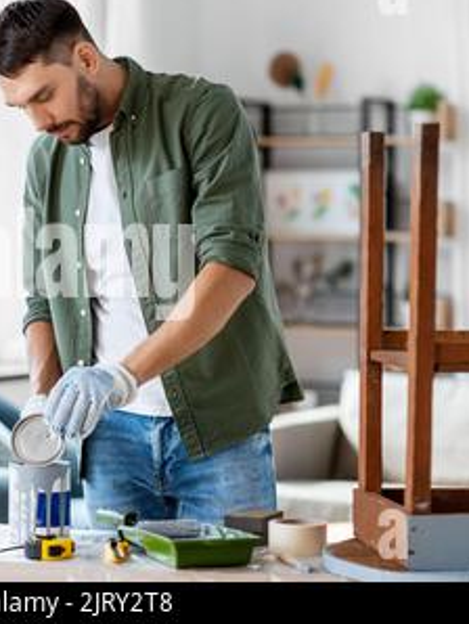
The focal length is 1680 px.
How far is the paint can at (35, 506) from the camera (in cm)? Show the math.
Edges: (23, 464), (23, 543)
True size ≈ 10.5 cm
Size in the image = 543 - 464 = 79 px
Distance = focal length · true size / size in the image = 1680 · 10.5 / 79 = 223.3 cm
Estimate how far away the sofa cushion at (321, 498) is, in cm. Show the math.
Edges: (277, 500), (351, 500)
True size ≈ 19.8 cm
Size in the image = 351 - 277 = 74 px
Distance = focal length · true size / size in the image = 1680 · 19.8 / 74 = 449.5 cm
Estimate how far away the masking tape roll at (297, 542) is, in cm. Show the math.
Edges: (268, 539), (326, 539)
True size ≈ 7.7 cm
Size in the image = 326 - 268 = 58 px
Distance = focal length · true size / size in the image = 1680 · 7.7 / 58 = 223.0 cm
